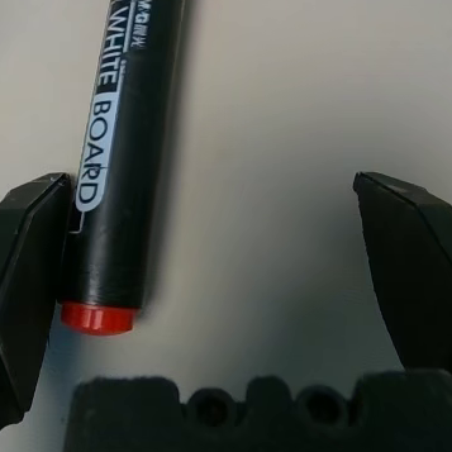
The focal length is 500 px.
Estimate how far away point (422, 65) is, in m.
0.127
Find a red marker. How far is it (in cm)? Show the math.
Position in the image: (124, 131)
Edge pixels: (94, 89), (173, 101)
Size in pixels = sqrt((173 - 94)**2 + (101 - 89)**2) = 80 px
True size ~ 1.8 cm
Depth = focal length * true size / size in pixels = 500 * 1.8 / 80 = 11.2 cm
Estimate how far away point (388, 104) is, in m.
0.124
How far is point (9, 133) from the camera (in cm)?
11.8
